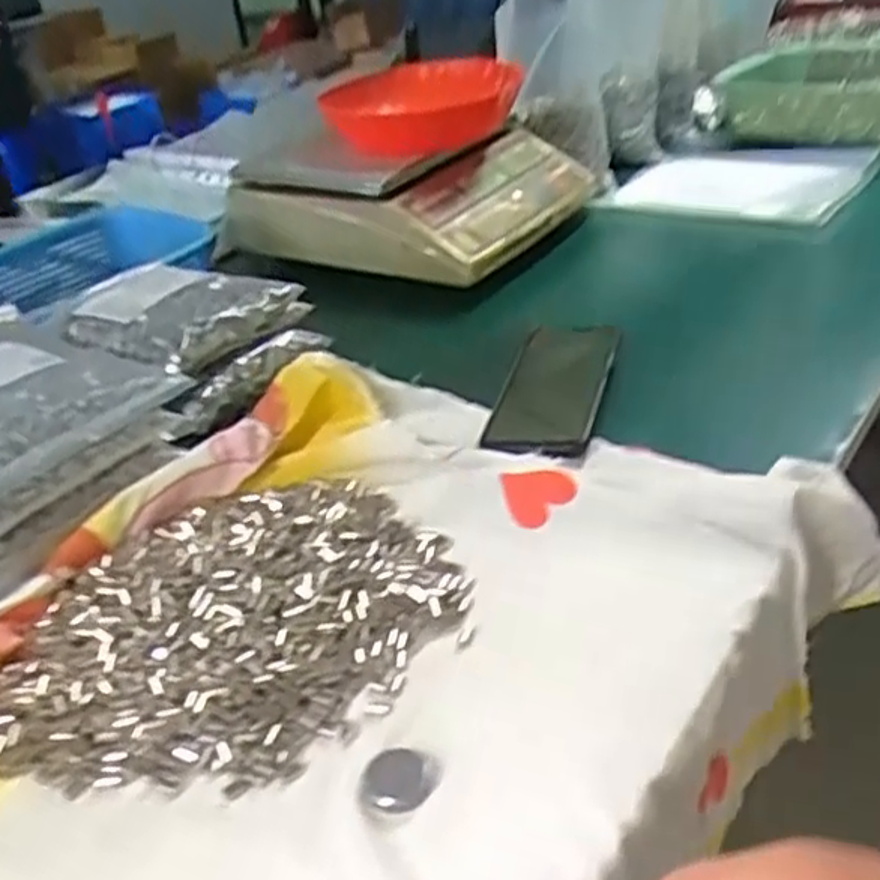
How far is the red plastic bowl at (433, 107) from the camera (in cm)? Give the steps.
Opposite edges: (319, 107), (523, 77)
True span ≈ 21.1 cm
Span in pixels = sqrt((523 - 319)^2 + (107 - 77)^2) = 206 px
Focal length ≈ 920 px
Depth = focal length * true span / span in pixels = 920 * 21.1 / 206 = 94.2 cm
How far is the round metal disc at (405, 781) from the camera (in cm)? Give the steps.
Opposite edges: (360, 781), (438, 781)
True span ≈ 3.5 cm
Span in pixels = 438 - 360 = 78 px
Depth = focal length * true span / span in pixels = 920 * 3.5 / 78 = 41.3 cm
